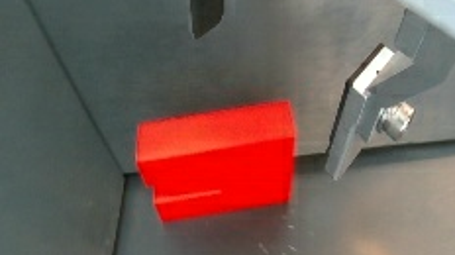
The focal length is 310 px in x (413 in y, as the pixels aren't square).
approx. length of the red block - 9.9 cm.
camera-to-red block distance - 20.2 cm.
